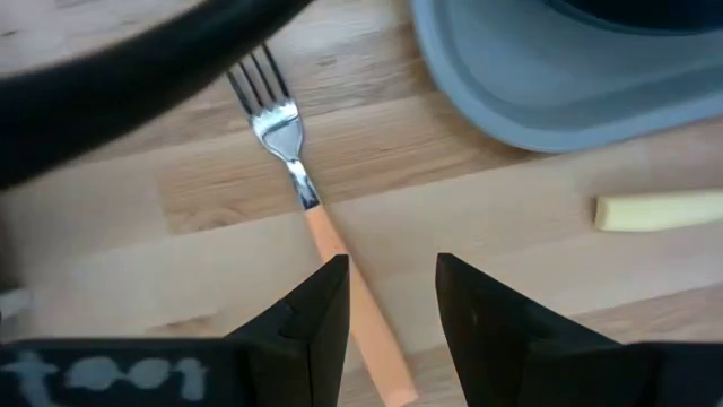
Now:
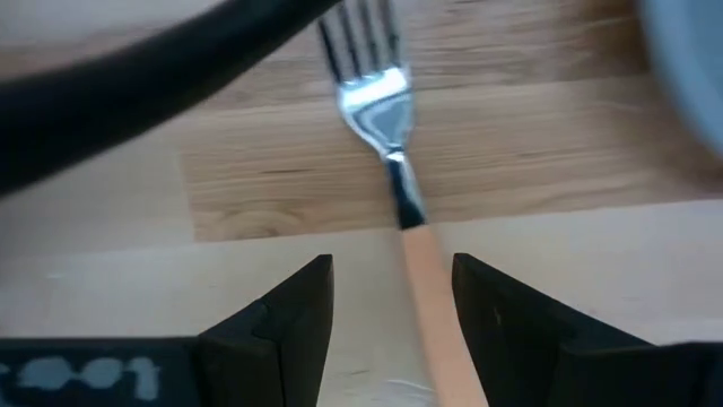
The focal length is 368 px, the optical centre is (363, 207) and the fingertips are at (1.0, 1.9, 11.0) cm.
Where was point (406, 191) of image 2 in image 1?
[306, 185]
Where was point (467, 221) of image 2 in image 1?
[349, 200]
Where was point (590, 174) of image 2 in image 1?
[430, 158]
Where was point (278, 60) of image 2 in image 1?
[207, 108]
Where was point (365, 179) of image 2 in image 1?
[277, 180]
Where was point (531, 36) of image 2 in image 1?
[374, 72]
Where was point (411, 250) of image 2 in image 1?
[314, 224]
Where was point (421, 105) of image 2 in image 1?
[307, 127]
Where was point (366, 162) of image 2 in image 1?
[276, 168]
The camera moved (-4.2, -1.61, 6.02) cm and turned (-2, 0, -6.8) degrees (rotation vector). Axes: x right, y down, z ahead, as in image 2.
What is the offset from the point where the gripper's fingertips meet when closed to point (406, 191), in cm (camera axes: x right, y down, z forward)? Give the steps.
Same point in image 1: (306, 185)
Lens distortion: small
Without the rotation = (306, 185) rotated by (2, 0, 6.8) degrees = (310, 165)
Shift in x = 310 - 406 = -96 px
Pixels from centre = 310 - 363 = -53 px
Depth = (focal length * move right - pixels from centre * move ahead) / shift = (368 * (-4.2) - (-53) * 6.02) / (-96) = (-1545.6 - (-319.06)) / (-96) = -1226.54 / (-96) = 12.8 cm
Right of the camera = (x - centre x) * depth / focal length = (406 - 363) * 12.8 / 368 = 1.5 cm
Down from the camera = (y - centre y) * depth / focal length = (191 - 207) * 12.8 / 368 = -0.6 cm
Offset = (right, down, depth) - fingertips = (1.5, -0.6, 12.8) - (1.0, 1.9, 11.0) = (0.5, -2.5, 1.8) cm
Between the fingers? no
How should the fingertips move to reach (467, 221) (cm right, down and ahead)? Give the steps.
Same point in image 1: (349, 200)
Lens distortion: small
Without the rotation = (349, 200) rotated by (2, 0, 6.8) degrees = (351, 186)
Shift in x = 351 - 467 = -116 px
Pixels from centre = 351 - 363 = -12 px
Depth = (focal length * move right - pixels from centre * move ahead) / shift = (368 * (-4.2) - (-12) * 6.02) / (-116) = (-1545.6 - (-72.24)) / (-116) = -1473.36 / (-116) = 12.7 cm
Right of the camera = (x - centre x) * depth / focal length = (467 - 363) * 12.7 / 368 = 3.6 cm
Down from the camera = (y - centre y) * depth / focal length = (221 - 207) * 12.7 / 368 = 0.5 cm
Offset = (right, down, depth) - fingertips = (3.6, 0.5, 12.7) - (1.0, 1.9, 11.0) = (2.6, -1.4, 1.7) cm
Between the fingers? no
